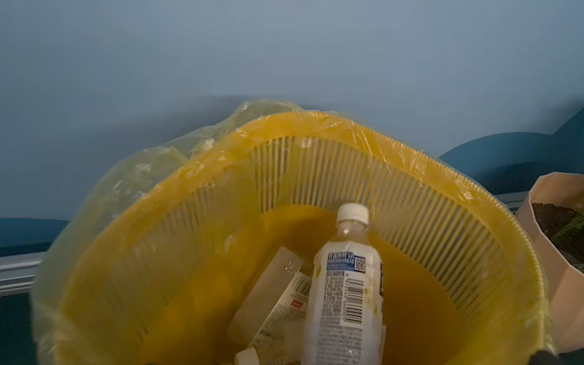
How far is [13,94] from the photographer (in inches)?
12.69

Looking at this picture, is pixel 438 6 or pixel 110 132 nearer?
pixel 438 6

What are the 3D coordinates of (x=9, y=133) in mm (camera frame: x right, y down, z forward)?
(-242, -42, 348)

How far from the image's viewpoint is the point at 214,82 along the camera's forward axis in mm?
344

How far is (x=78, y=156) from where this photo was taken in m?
0.378

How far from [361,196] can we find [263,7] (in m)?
0.171

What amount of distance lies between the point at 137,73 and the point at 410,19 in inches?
9.99

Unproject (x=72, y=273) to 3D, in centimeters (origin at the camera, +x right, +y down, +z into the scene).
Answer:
(-10.2, 4.0, 18.7)

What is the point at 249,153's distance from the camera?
0.262 m

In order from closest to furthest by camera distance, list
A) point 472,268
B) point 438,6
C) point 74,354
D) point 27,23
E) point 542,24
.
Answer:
point 74,354, point 472,268, point 27,23, point 438,6, point 542,24

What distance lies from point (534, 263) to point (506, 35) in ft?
0.866

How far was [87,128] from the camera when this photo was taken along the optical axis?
1.168 feet

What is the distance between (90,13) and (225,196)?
0.165 metres

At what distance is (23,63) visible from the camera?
0.305 meters

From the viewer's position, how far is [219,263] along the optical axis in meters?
0.295

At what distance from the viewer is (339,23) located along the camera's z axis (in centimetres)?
32.1

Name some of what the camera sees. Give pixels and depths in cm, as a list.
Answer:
- bottle (342,317): 24.6 cm

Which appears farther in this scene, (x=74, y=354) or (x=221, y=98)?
(x=221, y=98)
